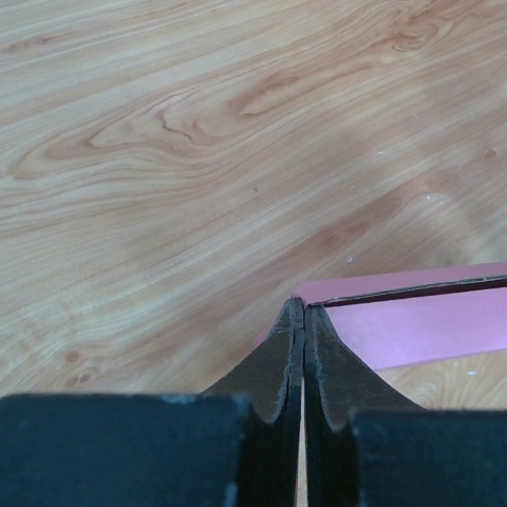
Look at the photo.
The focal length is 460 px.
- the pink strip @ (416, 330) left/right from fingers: 3.9 centimetres to the right
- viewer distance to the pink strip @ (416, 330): 15.9 centimetres
